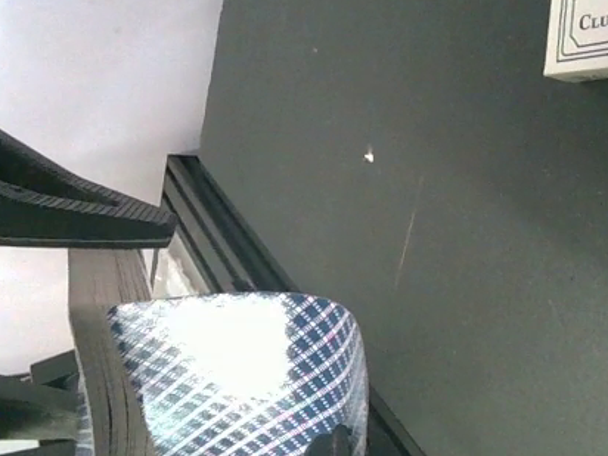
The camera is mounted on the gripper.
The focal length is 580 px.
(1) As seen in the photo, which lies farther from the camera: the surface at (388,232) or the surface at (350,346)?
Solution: the surface at (388,232)
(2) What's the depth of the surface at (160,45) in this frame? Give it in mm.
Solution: roughly 561mm
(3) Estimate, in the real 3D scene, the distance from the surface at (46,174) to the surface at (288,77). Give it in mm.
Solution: roughly 255mm
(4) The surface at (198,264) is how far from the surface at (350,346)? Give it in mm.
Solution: roughly 457mm
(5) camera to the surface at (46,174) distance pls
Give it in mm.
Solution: roughly 161mm
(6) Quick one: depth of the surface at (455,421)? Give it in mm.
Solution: roughly 261mm
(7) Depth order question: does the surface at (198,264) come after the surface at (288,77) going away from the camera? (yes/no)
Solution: yes
